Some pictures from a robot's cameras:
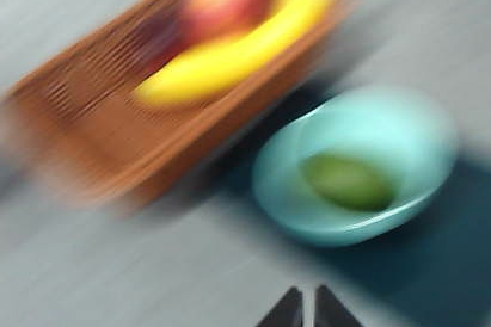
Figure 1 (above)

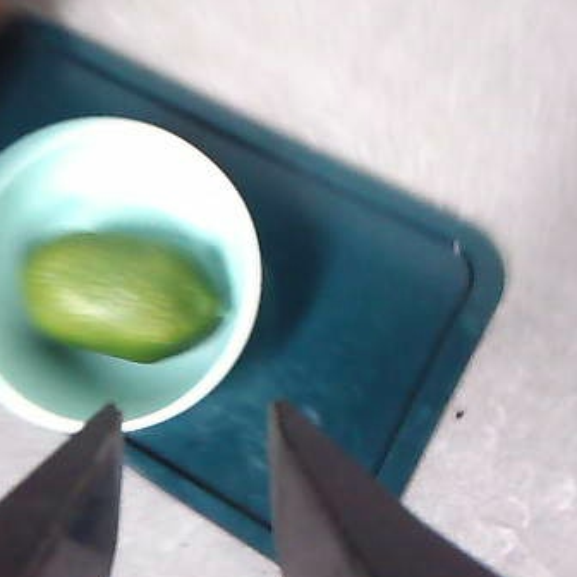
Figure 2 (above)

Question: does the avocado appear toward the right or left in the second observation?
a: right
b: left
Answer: b

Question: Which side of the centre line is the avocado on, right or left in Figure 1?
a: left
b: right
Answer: b

